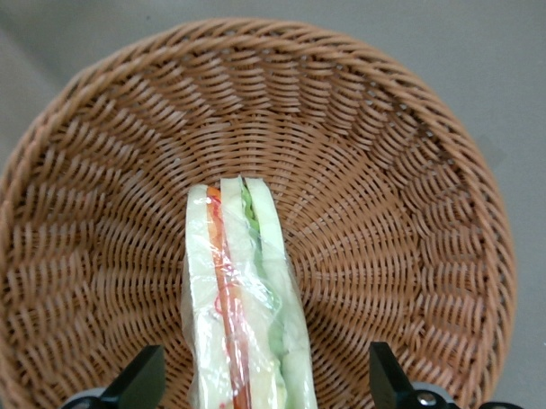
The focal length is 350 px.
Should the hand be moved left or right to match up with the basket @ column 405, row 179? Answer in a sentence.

Measured against the claw, the basket @ column 405, row 179 lies right.

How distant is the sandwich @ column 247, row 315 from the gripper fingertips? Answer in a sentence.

The sandwich @ column 247, row 315 lies roughly 1.7 centimeters from the fingertips.

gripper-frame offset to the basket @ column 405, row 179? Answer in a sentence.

In the tool frame, the offset from the fingertips to the basket @ column 405, row 179 is 8.7 centimeters to the right, 6.8 centimeters up and 7.5 centimeters forward.

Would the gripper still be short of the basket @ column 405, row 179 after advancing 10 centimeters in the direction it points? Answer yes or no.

No.

